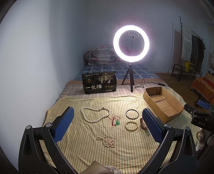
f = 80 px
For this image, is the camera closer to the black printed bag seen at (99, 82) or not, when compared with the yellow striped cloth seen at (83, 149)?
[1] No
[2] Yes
1
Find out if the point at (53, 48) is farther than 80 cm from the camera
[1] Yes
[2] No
2
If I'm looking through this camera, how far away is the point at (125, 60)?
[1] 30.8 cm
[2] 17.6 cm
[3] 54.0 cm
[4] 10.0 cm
3
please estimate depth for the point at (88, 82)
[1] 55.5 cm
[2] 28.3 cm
1
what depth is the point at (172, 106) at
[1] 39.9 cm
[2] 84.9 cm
1
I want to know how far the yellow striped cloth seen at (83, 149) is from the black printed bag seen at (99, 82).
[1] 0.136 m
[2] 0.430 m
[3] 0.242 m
2
